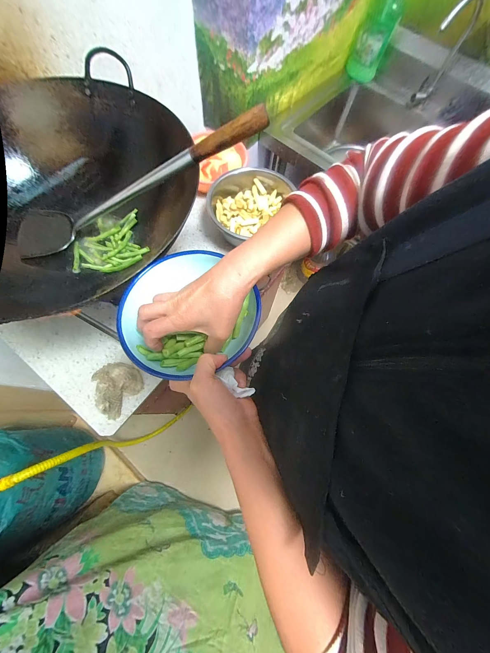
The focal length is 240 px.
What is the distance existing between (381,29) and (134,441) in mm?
1821

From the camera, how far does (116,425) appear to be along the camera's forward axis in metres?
0.504

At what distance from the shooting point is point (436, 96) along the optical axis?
2.711 feet

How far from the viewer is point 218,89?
2.202 ft

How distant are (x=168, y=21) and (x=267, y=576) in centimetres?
100.4

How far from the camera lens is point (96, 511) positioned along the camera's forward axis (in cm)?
85.0

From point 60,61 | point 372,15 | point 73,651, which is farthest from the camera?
point 372,15

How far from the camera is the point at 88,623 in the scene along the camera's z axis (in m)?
0.445

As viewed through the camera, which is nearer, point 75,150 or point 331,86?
point 75,150

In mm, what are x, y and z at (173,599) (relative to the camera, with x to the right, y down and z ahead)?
(-174, 666, 576)

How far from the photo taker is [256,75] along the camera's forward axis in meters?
0.627

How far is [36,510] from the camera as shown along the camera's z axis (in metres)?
0.626

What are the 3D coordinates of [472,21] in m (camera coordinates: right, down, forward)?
(0.690, -0.925, 0.716)

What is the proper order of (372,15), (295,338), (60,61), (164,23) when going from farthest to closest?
1. (372,15)
2. (164,23)
3. (60,61)
4. (295,338)

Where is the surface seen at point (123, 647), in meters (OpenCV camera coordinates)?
(-0.233, 0.615, 0.452)

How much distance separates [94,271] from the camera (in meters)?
0.471

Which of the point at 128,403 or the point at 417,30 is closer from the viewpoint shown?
the point at 128,403

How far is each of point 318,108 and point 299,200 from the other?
94.4 centimetres

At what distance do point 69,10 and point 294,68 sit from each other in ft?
1.973

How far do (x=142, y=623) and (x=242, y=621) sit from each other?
264 millimetres

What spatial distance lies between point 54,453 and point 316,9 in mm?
1477

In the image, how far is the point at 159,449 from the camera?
3.659ft

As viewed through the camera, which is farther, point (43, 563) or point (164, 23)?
point (164, 23)
